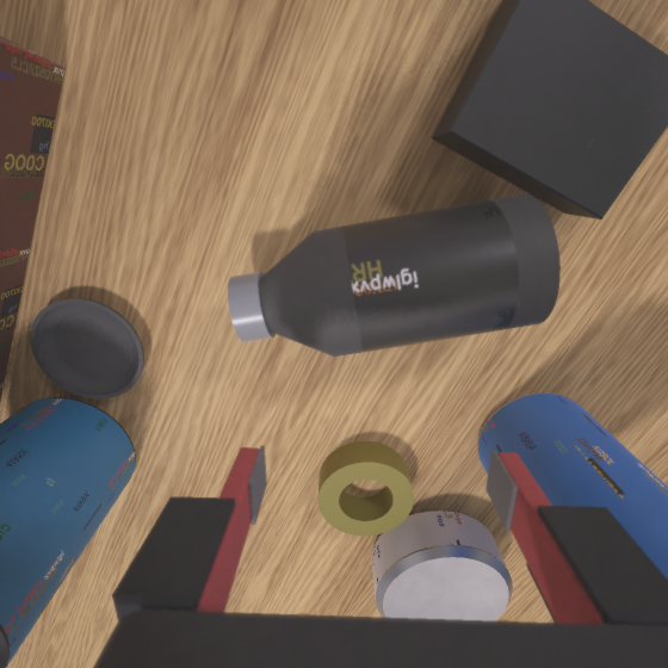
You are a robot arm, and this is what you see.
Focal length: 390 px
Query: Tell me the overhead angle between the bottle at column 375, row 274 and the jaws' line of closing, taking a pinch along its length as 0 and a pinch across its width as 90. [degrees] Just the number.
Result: 10
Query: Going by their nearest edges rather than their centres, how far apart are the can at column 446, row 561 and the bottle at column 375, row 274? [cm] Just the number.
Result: 13.2
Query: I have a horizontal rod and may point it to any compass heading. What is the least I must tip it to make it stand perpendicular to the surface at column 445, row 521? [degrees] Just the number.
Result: 0
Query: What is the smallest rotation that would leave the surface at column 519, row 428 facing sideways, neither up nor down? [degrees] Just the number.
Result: 0
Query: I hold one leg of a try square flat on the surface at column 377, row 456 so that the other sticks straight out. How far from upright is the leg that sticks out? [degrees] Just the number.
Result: 90
